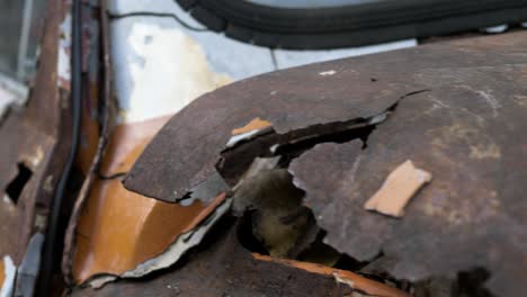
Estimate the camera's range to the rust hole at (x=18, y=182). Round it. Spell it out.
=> Ninety centimetres
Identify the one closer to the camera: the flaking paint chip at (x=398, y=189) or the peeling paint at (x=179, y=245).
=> The flaking paint chip
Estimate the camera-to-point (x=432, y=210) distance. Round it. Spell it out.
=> Fifty-four centimetres
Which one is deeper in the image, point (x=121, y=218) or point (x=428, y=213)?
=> Point (x=121, y=218)
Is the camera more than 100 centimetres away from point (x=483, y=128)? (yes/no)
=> No
